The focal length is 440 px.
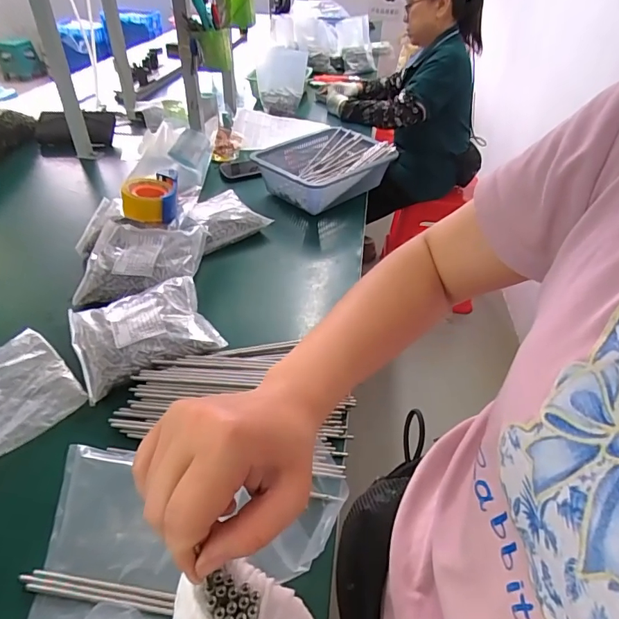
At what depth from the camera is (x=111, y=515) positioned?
48.8 cm

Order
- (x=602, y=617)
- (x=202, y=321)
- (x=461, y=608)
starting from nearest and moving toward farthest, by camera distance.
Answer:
(x=602, y=617)
(x=461, y=608)
(x=202, y=321)

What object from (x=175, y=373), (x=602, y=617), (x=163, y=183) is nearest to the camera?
(x=602, y=617)

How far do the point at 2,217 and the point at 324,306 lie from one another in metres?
0.75

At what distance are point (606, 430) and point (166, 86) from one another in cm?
162.6

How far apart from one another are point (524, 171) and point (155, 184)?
77.2 centimetres

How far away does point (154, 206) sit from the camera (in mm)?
844

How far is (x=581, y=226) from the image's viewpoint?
0.23 m

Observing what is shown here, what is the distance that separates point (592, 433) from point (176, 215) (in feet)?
2.74

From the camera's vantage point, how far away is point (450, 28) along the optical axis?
1.23m

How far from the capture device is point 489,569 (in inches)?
10.56

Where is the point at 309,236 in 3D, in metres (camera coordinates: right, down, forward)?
(0.001, -0.154, 0.930)

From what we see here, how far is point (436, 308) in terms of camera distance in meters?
0.35

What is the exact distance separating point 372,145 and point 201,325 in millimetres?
625

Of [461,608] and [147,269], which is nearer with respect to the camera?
[461,608]

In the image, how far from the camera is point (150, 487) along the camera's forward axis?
0.718 feet

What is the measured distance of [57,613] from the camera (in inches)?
17.48

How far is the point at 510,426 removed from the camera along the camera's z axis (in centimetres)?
23.4

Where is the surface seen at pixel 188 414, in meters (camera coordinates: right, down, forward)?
(-0.060, 0.052, 0.226)

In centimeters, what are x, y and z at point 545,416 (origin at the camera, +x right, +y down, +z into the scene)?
(11.3, 5.1, 20.8)

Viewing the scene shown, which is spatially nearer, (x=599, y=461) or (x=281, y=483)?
(x=599, y=461)

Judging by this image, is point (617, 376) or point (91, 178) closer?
point (617, 376)

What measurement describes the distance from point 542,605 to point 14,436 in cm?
59.1
